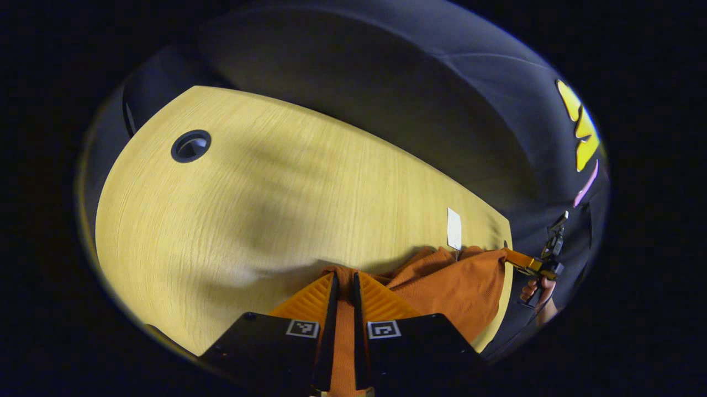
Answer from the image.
Can you tell how far the pale wooden counter seen at (265, 187) is from the camera? Give it in centimeters. Round it. Answer in a sentence.
Judging by eye, the pale wooden counter seen at (265, 187) is 17 centimeters from the camera.
how far the spot at (444, 119) from the pale wooden counter seen at (265, 187)
Give it in centimeters. Round it. Answer in a sentence.
The segment joining the spot at (444, 119) and the pale wooden counter seen at (265, 187) has a length of 23 centimeters.
I want to know how far the spot at (226, 176) is from the spot at (427, 204). Give it in centimeters. Round it. Answer in a sentence.
Taking depth into account, the spot at (226, 176) and the spot at (427, 204) are 29 centimeters apart.
